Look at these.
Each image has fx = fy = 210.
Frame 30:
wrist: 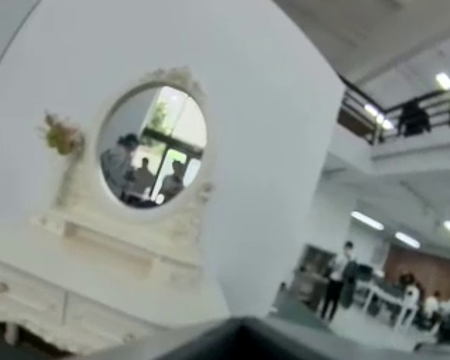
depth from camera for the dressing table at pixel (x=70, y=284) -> The distance from the camera to the dressing table at pixel (x=70, y=284) is 474 millimetres.
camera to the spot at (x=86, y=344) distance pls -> Relative to the camera, the spot at (x=86, y=344) sits at a depth of 439 millimetres.
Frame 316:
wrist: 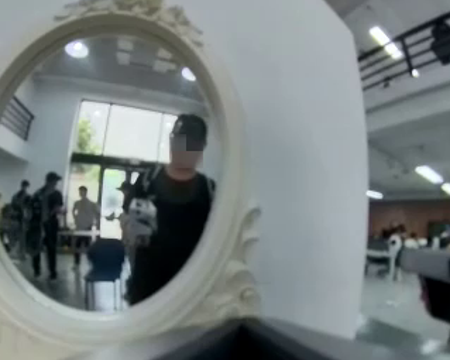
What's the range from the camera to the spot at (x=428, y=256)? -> The spot at (x=428, y=256) appears at a camera distance of 154 millimetres.
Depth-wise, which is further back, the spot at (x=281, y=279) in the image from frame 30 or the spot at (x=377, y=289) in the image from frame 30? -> Between the spot at (x=281, y=279) in the image from frame 30 and the spot at (x=377, y=289) in the image from frame 30, the one lying at greater depth is the spot at (x=377, y=289) in the image from frame 30.
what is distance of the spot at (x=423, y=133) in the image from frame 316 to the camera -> The spot at (x=423, y=133) in the image from frame 316 has a depth from the camera of 2211 millimetres.
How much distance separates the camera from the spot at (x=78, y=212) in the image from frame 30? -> Measured from the camera, the spot at (x=78, y=212) in the image from frame 30 is 808 millimetres away.
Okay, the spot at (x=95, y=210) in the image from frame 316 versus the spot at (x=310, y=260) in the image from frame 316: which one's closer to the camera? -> When the spot at (x=95, y=210) in the image from frame 316 and the spot at (x=310, y=260) in the image from frame 316 are compared by distance to the camera, the closer is the spot at (x=95, y=210) in the image from frame 316.
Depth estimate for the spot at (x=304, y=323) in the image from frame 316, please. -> The z-distance from the camera to the spot at (x=304, y=323) in the image from frame 316 is 485 millimetres.
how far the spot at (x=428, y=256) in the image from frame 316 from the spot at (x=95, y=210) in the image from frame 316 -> Measured in 3D, the distance from the spot at (x=428, y=256) in the image from frame 316 to the spot at (x=95, y=210) in the image from frame 316 is 482 millimetres.
